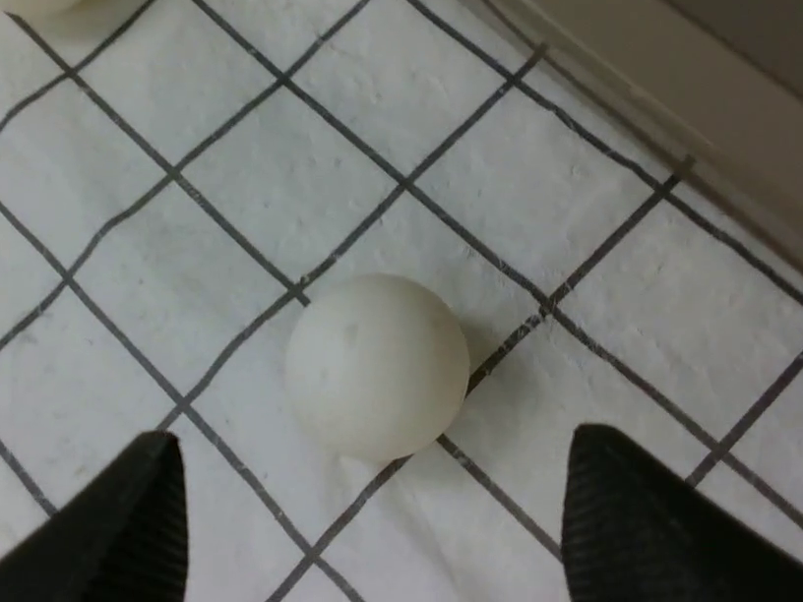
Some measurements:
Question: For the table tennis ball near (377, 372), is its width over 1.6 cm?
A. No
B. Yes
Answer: B. Yes

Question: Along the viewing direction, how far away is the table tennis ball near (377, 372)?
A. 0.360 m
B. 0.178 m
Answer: B. 0.178 m

